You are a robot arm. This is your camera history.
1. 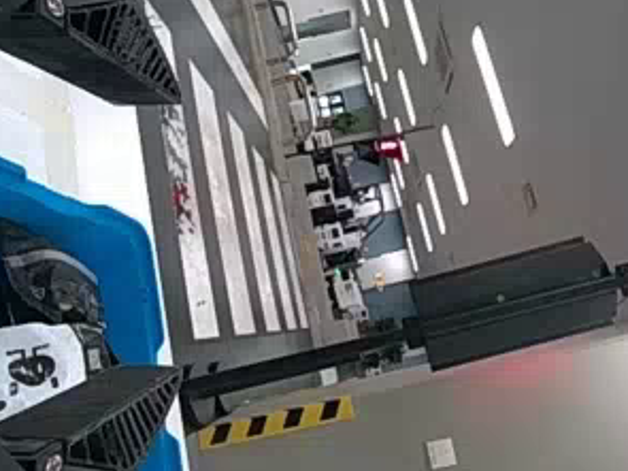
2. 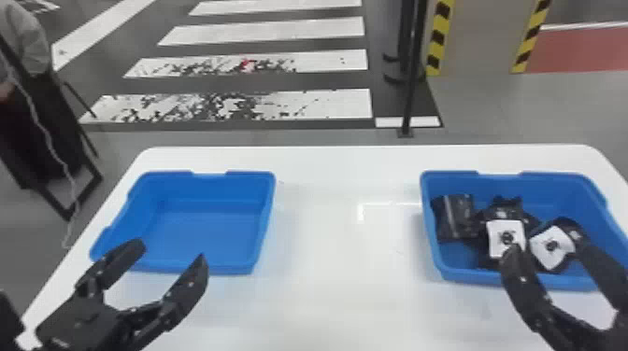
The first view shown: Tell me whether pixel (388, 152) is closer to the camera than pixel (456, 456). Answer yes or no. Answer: No.
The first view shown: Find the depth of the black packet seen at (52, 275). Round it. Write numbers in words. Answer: Thirty-four centimetres.
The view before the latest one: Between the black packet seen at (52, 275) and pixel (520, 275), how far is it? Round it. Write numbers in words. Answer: One hundred sixty-two centimetres.
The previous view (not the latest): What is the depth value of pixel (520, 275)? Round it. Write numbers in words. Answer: One hundred sixty-five centimetres.
